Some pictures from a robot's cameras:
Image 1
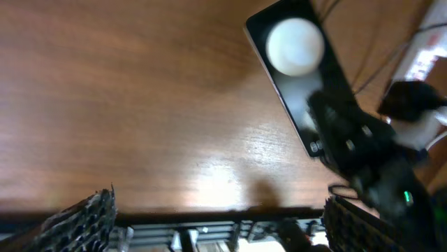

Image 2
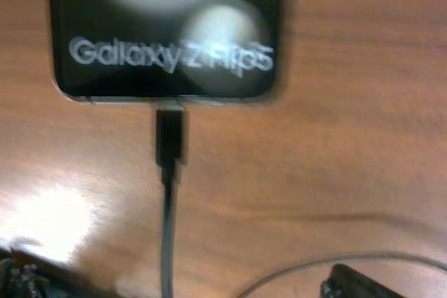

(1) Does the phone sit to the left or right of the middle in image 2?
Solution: Left
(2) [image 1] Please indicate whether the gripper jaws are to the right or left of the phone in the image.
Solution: Left
